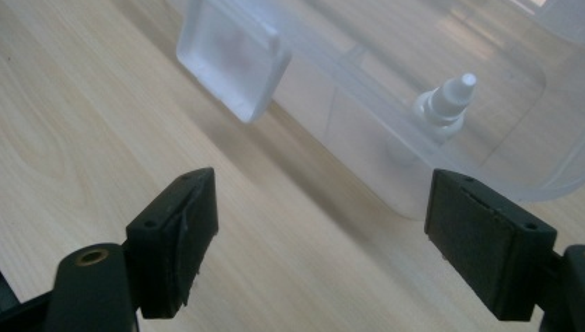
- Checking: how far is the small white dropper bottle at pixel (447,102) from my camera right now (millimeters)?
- 150 millimetres
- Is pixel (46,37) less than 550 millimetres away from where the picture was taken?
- yes
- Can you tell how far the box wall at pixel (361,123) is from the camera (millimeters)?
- 228 millimetres
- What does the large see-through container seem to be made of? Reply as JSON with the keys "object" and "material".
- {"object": "container", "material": "clear plastic"}
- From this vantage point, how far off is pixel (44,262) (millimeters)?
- 200 millimetres
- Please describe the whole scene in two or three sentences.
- A clear container with a white latch-like flap on its side sits on a pale wood-grain surface. A small white bottle with a tapered tip stands inside it. Two black gripper fingers reach in from the bottom of the view.
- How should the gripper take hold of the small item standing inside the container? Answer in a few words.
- Gently, from above, by its sides.
